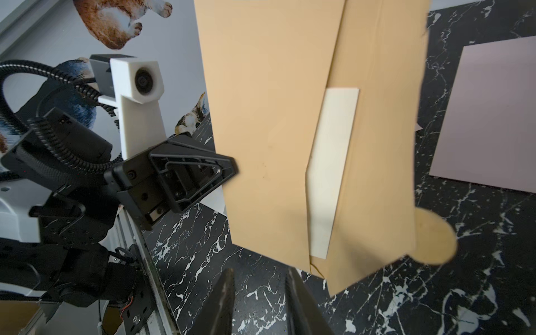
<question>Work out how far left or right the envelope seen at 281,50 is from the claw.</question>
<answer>right: 0.011 meters</answer>
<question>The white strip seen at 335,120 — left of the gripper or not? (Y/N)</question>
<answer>N</answer>
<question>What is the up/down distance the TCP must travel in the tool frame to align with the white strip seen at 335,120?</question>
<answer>up: 0.063 meters</answer>
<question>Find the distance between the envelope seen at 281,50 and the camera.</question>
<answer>approximately 0.109 meters</answer>
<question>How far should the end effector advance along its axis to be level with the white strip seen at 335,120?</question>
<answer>approximately 0.048 meters</answer>
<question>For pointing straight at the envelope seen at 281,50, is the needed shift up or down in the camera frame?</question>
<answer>up</answer>
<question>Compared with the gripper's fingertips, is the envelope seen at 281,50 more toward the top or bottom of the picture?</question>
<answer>top</answer>
